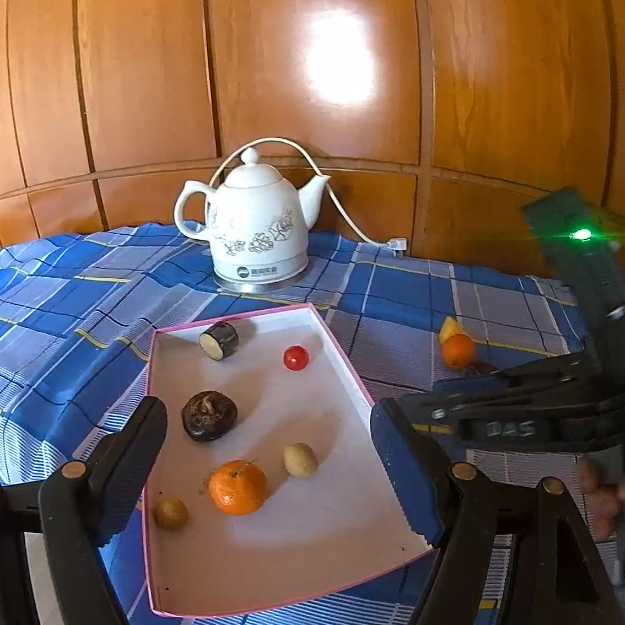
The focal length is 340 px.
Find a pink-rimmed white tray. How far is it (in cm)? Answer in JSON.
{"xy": [329, 531], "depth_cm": 19.9}
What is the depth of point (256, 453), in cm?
26.3
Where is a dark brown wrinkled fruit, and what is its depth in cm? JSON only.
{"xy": [210, 414], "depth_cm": 27.1}
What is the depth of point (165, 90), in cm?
56.8
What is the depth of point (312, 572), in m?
0.173
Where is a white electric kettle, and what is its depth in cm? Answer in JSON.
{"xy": [259, 220], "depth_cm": 43.8}
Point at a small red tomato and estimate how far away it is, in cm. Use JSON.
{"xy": [296, 357], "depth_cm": 33.3}
